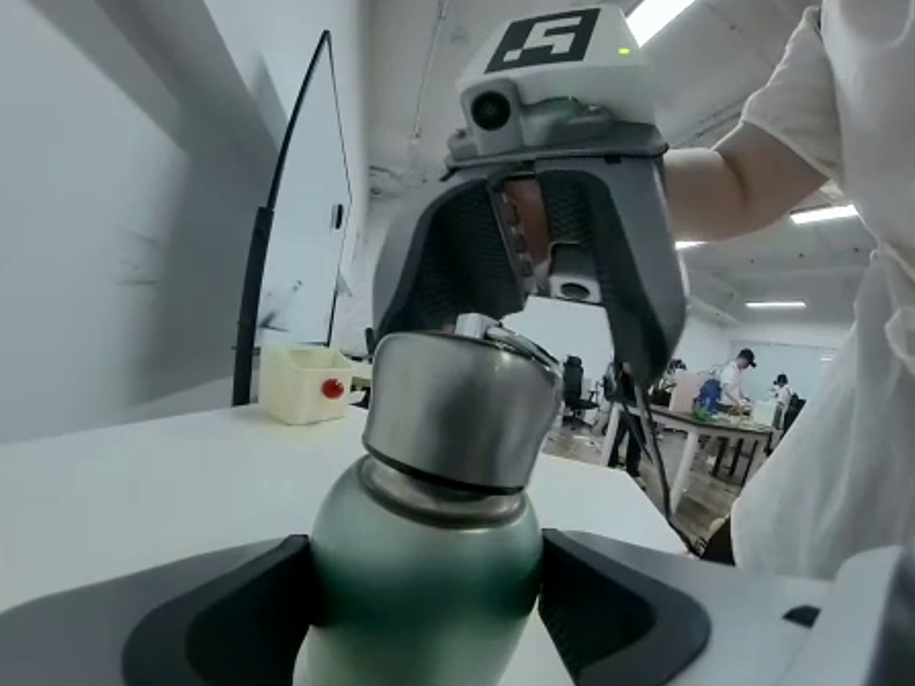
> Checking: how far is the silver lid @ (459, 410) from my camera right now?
Looks like 7.5 cm.
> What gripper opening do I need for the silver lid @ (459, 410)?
Somewhere near 4.9 cm.
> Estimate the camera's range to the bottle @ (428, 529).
Depth: 7.7 cm.
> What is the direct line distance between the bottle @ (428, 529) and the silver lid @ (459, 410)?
approx 3.3 cm
